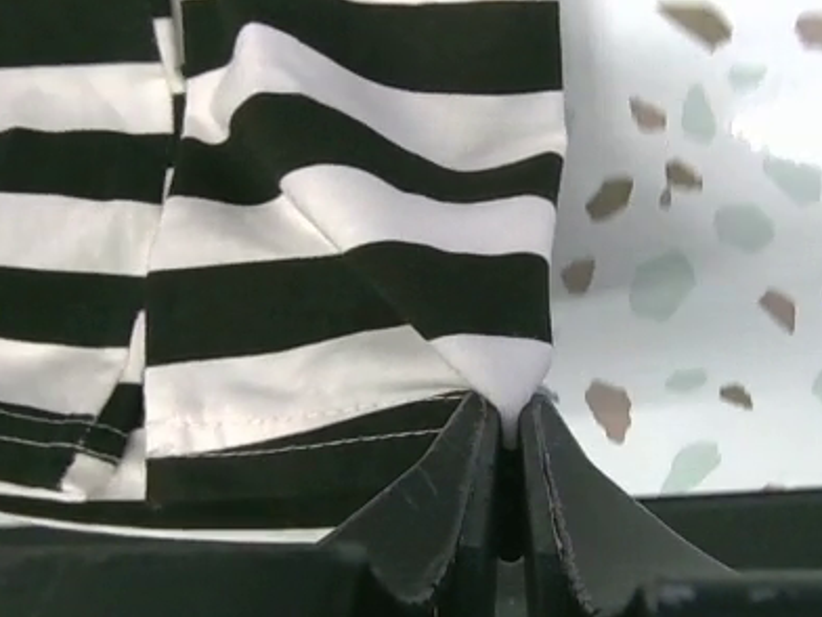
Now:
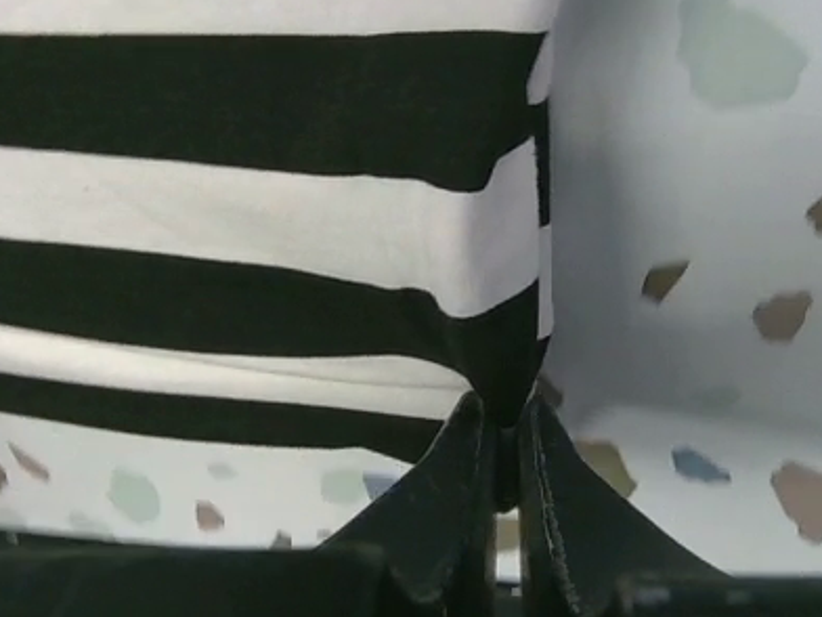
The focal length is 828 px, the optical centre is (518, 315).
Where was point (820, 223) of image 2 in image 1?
[593, 213]
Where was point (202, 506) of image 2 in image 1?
hidden
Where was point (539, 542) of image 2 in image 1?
on the gripper
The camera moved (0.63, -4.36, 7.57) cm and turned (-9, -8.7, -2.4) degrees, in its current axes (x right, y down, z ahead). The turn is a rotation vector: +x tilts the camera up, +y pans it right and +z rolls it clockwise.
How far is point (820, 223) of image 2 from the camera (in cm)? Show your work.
Match in image 1: (593, 213)
Lens distortion: small
Corrected for the turn = (593, 213) rotated by (9, 8.7, 2.4) degrees = (735, 79)
Parallax in y = 79 - 223 = -144 px
Pixels from centre = 79 - 315 = -236 px
Depth = (focal length · move down - pixels from centre · move ahead) / parallax = (828 · (-4.36) - (-236) · 7.57) / (-144) = (-3610.08 - (-1786.52)) / (-144) = -1823.56 / (-144) = 12.7 cm
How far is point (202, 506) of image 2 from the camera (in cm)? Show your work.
Match in image 1: hidden, so can't triangulate
Depth ≈ 21.1 cm
